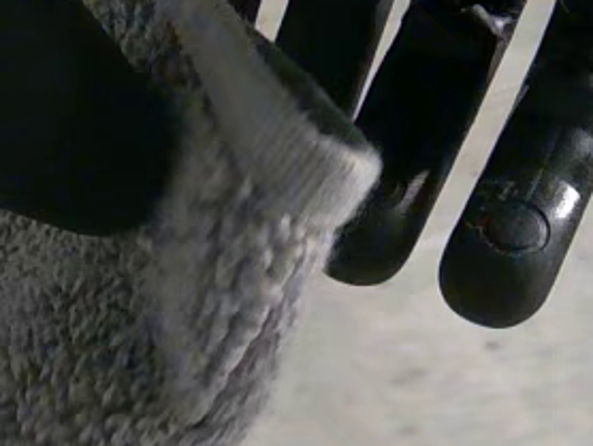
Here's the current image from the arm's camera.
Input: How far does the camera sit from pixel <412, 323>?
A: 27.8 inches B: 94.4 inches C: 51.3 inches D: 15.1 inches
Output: A: 27.8 inches
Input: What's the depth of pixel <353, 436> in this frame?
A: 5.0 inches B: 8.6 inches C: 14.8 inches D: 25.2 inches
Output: D: 25.2 inches
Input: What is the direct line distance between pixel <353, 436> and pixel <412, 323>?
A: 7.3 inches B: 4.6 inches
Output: B: 4.6 inches
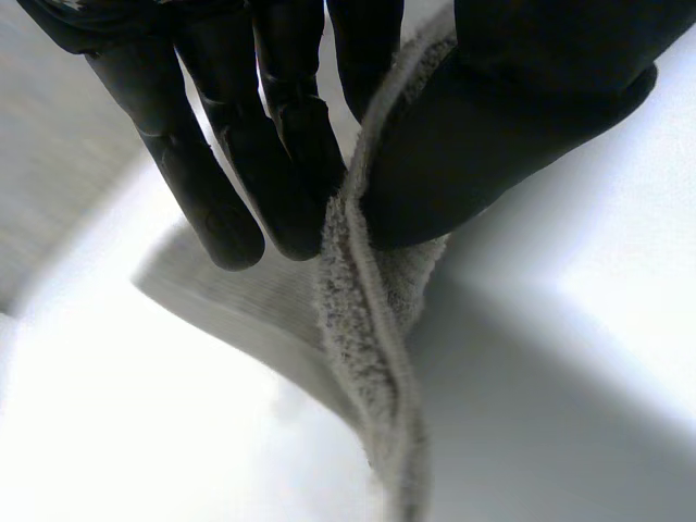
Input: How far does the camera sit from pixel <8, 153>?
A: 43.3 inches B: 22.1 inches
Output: B: 22.1 inches
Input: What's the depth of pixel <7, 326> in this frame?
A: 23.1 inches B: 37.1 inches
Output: A: 23.1 inches
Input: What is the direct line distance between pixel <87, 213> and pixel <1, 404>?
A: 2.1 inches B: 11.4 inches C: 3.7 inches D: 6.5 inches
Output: B: 11.4 inches
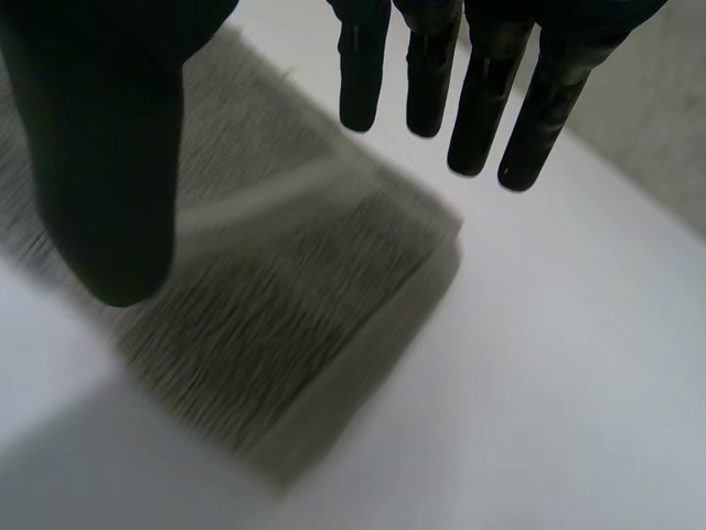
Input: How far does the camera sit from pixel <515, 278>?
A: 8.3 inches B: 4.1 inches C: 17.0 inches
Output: C: 17.0 inches
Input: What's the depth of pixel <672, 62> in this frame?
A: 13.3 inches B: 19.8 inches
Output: B: 19.8 inches
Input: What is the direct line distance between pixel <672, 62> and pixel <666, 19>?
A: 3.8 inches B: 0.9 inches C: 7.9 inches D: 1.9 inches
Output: D: 1.9 inches
